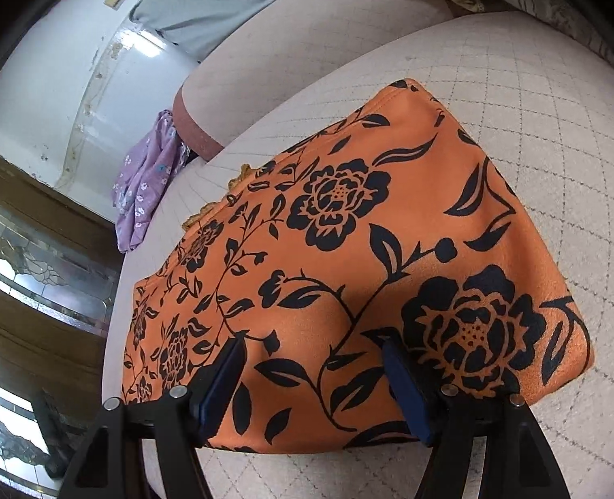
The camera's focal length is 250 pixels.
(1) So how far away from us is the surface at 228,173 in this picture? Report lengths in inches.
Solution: About 15.1 inches.
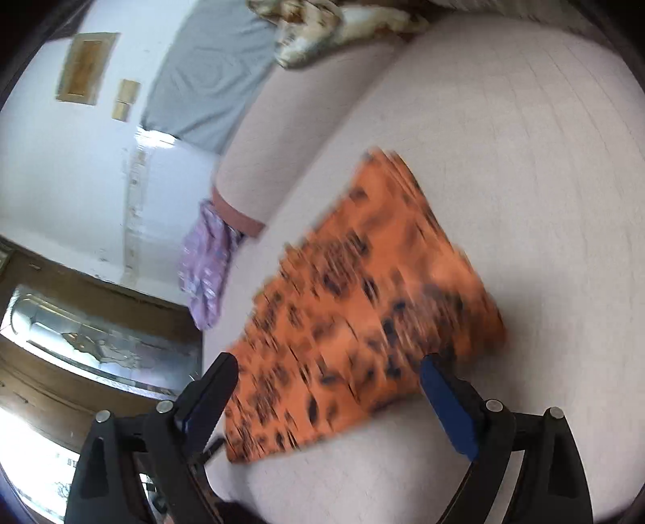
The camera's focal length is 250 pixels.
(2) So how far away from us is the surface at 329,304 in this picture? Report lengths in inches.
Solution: About 10.0 inches.
